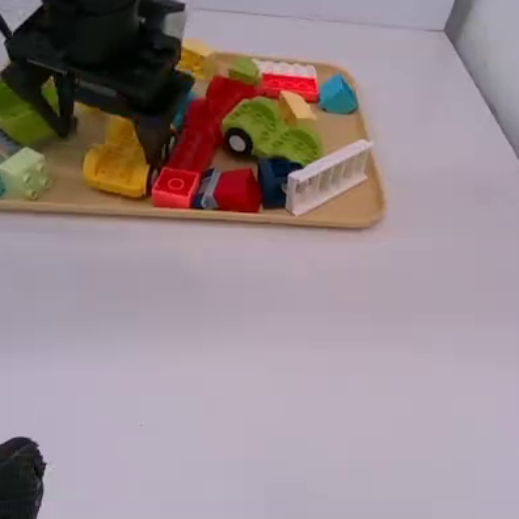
What forward advance puts the fingertips level with the tan tray at (354, 211)?
About 0.387 metres.
Which side would I find the tan tray at (354, 211) on relative to my fingers, left or right?
Right.
